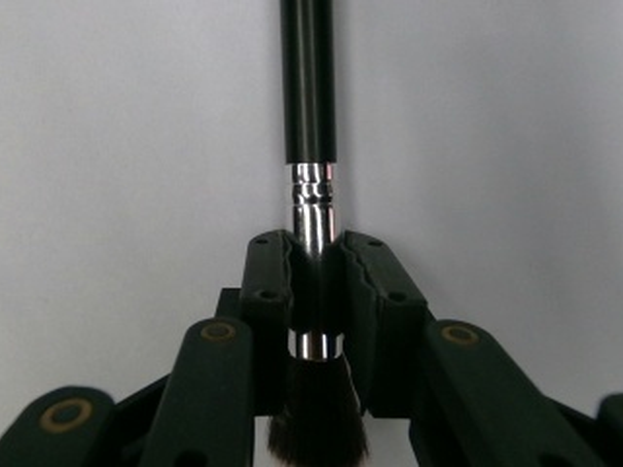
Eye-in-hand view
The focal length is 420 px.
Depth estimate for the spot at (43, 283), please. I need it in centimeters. about 10.3 centimeters
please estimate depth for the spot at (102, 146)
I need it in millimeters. about 100 millimeters
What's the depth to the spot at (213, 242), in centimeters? about 10.5 centimeters
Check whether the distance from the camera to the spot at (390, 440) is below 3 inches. no
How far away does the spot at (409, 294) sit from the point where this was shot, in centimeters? about 7.1 centimeters
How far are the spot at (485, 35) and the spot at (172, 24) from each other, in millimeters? about 74 millimeters
